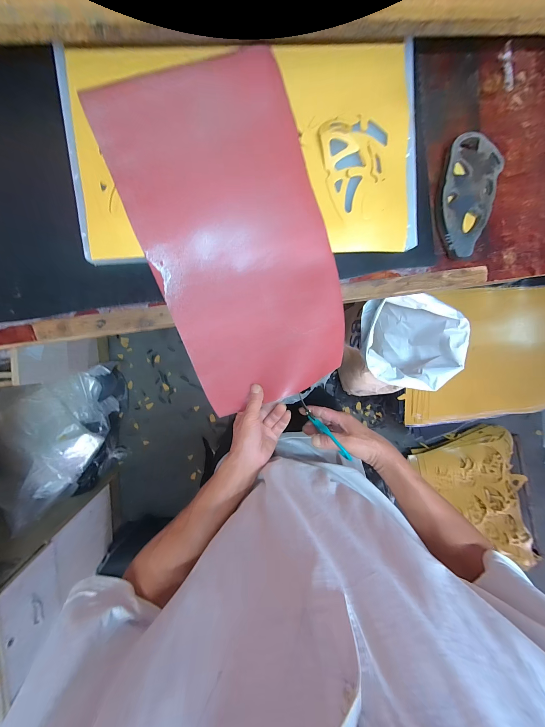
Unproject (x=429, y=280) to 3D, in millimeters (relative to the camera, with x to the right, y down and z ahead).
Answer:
(317, -167, 503)

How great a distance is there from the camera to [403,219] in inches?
18.52

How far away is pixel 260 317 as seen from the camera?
46.5cm

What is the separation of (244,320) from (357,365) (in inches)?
29.33

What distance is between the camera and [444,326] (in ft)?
3.026

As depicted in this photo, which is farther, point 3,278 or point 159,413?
point 159,413

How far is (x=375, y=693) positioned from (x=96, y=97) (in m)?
0.744

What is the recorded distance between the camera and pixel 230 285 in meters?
0.453

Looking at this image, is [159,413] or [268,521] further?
[159,413]

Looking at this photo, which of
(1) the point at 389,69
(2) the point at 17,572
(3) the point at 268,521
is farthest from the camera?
(2) the point at 17,572

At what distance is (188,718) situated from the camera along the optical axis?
0.156 metres

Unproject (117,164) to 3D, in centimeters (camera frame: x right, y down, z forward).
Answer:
(-25.2, -32.3, 40.7)

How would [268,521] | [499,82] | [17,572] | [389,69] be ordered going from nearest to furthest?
[268,521] < [389,69] < [499,82] < [17,572]

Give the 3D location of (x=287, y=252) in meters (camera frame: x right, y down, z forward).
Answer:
(0.027, -0.198, 0.445)

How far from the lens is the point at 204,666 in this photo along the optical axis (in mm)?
180

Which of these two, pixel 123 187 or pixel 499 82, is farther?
pixel 499 82

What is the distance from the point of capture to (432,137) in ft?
1.674

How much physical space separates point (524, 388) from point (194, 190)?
5.639 ft

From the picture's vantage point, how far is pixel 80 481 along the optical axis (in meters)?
1.057

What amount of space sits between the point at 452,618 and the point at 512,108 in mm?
890

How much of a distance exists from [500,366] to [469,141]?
125.5cm

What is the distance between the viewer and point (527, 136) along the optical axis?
537mm

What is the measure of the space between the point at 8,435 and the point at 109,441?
0.384 m
